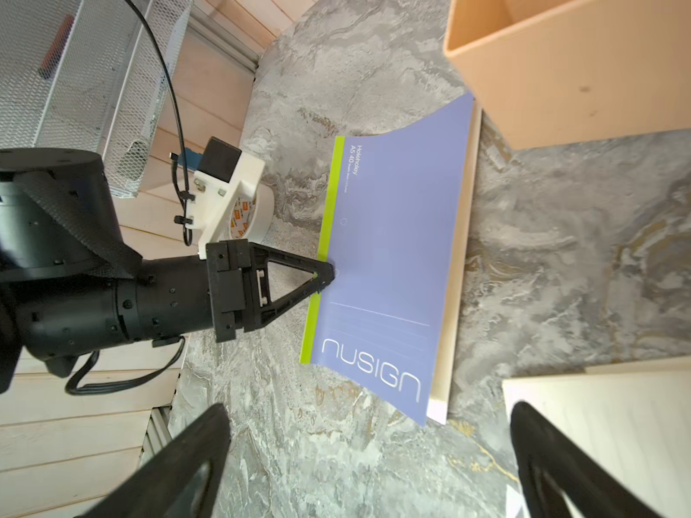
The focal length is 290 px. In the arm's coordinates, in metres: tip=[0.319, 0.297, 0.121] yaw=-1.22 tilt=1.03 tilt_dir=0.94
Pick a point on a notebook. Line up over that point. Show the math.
Notebook: at (391, 278)
Where the gripper would land: (500, 395)
Error right in the image: about -0.077 m
Error up in the image: about 0.078 m
Image right, in the arm's axes = (cos(yaw), sin(yaw)) = (cos(-1.22), sin(-1.22)) = (0.344, -0.939)
Image up, in the arm's axes = (-sin(yaw), cos(yaw)) = (0.939, 0.344)
Move = error right * image right + error up * image up = -0.077 * (0.344, -0.939) + 0.078 * (0.939, 0.344) = (0.047, 0.099) m
Goal = tip + move = (0.319, 0.297) + (0.047, 0.099) = (0.366, 0.396) m
Distance to move = sqrt(0.047^2 + 0.099^2) = 0.110 m
Lined up to begin with (within 0.02 m)? 0.110 >= 0.02, so no
